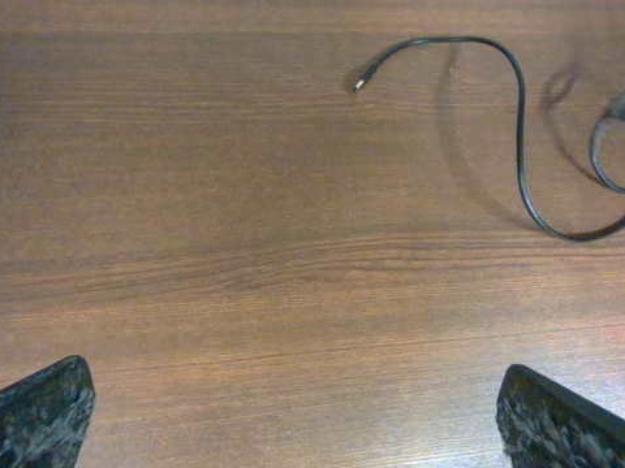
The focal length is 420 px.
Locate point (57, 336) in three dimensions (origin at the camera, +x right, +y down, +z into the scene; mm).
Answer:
(-219, 88, 357)

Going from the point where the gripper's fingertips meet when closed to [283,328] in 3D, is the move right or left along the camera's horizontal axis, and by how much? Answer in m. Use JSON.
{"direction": "left", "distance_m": 0.024}

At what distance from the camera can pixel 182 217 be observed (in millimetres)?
397

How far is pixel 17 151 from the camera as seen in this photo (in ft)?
1.272

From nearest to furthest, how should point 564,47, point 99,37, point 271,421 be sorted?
point 271,421 → point 99,37 → point 564,47

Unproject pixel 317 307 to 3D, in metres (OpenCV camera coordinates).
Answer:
(0.004, 0.069, 0.396)

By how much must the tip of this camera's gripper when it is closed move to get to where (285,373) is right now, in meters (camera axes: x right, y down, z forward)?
(-0.021, 0.092, 0.283)

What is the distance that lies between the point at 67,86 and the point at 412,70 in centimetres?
36.1

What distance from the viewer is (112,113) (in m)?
0.410

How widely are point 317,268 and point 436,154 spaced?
0.181 m

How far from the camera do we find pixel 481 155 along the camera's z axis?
0.460 metres

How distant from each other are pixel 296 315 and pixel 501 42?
0.400 metres

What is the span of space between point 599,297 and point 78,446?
1.634 feet

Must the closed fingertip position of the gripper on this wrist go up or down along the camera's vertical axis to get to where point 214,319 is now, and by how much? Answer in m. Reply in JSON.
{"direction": "down", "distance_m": 0.043}

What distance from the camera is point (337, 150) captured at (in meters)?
0.437

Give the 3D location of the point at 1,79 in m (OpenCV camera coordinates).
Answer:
(-0.302, -0.150, 0.401)

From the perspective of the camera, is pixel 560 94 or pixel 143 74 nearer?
pixel 143 74

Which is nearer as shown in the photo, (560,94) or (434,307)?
(434,307)

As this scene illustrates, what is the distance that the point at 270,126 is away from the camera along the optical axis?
1.416 feet

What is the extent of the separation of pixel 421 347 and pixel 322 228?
0.148 meters

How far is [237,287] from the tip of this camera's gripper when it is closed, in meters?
0.302

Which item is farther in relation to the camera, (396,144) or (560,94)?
(560,94)

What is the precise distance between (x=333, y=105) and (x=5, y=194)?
32.6 centimetres

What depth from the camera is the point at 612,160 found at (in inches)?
19.08

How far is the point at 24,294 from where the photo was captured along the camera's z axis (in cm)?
36.0

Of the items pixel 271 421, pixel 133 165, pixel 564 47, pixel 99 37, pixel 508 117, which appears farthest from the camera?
pixel 564 47

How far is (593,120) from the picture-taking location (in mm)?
494
